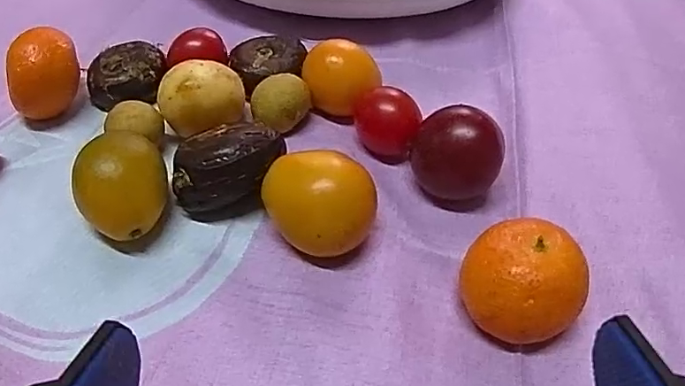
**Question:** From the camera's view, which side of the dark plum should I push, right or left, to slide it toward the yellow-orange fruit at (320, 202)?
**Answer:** right

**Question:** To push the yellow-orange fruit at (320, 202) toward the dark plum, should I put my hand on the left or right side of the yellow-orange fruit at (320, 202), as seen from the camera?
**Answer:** left

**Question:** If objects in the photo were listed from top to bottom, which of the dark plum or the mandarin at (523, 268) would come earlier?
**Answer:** the dark plum

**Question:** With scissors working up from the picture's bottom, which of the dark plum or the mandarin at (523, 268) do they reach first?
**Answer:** the mandarin

